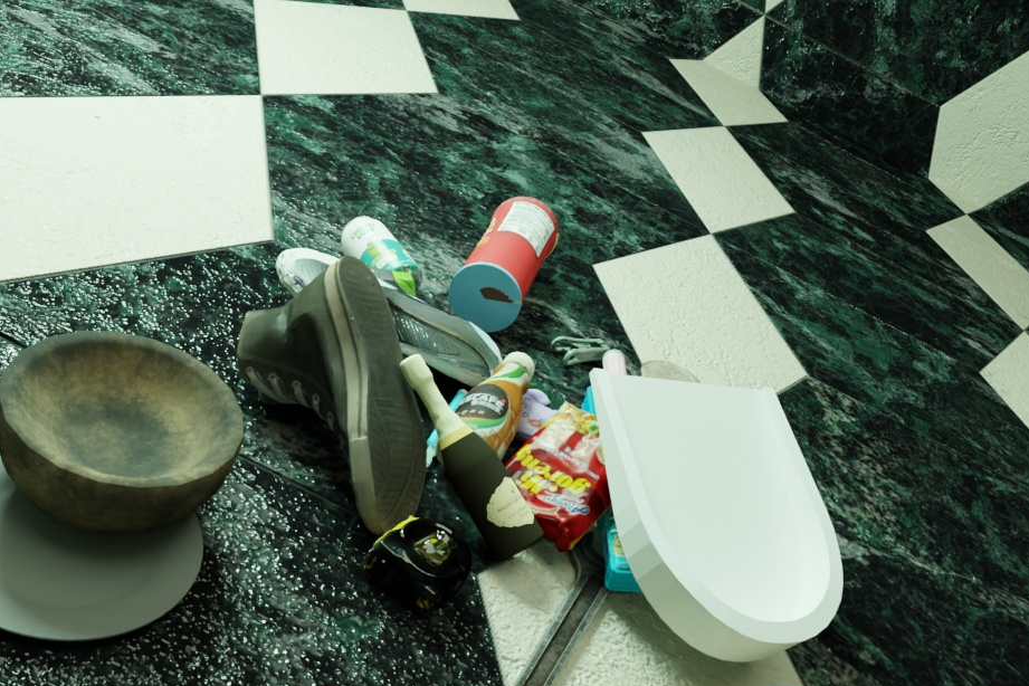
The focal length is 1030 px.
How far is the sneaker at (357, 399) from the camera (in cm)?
85.4
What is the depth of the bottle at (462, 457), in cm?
85.1
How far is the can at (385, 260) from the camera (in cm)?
110.6
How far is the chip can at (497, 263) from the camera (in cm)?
119.6
